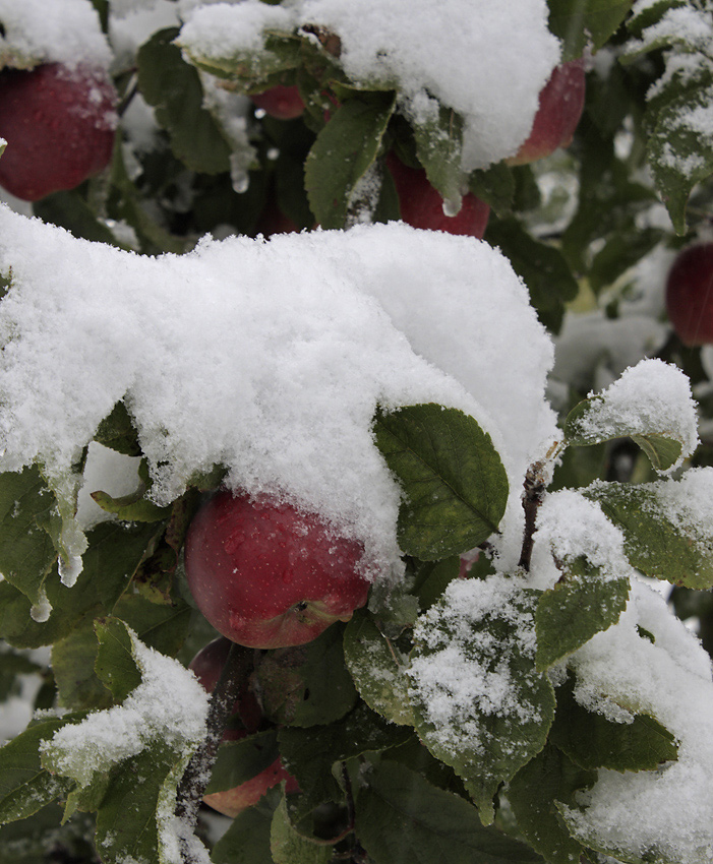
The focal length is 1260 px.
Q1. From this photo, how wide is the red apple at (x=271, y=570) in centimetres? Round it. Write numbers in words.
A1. Seven centimetres.

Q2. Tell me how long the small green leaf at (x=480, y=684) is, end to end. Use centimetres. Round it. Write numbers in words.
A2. Nine centimetres.

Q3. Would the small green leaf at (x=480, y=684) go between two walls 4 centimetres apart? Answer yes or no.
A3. No.

